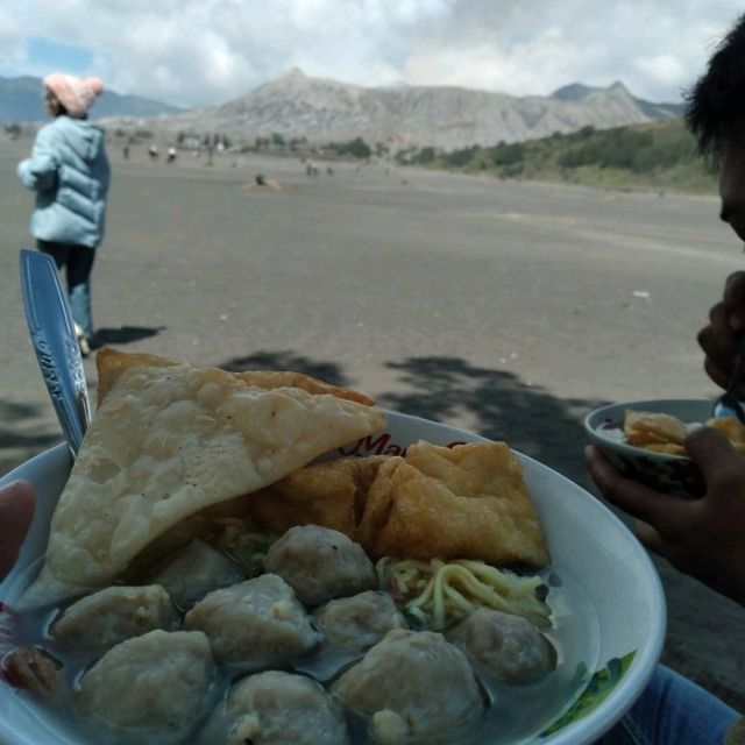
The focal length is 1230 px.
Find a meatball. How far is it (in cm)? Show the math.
Pixel: (413, 683)
Edge pixels: (343, 673), (481, 694)
Size in the image = sqrt((481 - 343)^2 + (694 - 673)^2) = 140 px
Real size: about 3.6 cm
Depth = focal length * real size / size in the image = 1230 * 3.6 / 140 = 31.6 cm
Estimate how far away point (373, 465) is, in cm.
41.5
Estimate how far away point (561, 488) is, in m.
0.412
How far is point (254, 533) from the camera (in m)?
0.391
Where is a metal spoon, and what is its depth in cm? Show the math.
Pixel: (56, 343)
Edge pixels: (33, 250), (77, 453)
Size in the image = sqrt((77 - 33)^2 + (453 - 250)^2) = 208 px
Real size: about 6.7 cm
Depth = focal length * real size / size in the image = 1230 * 6.7 / 208 = 39.6 cm
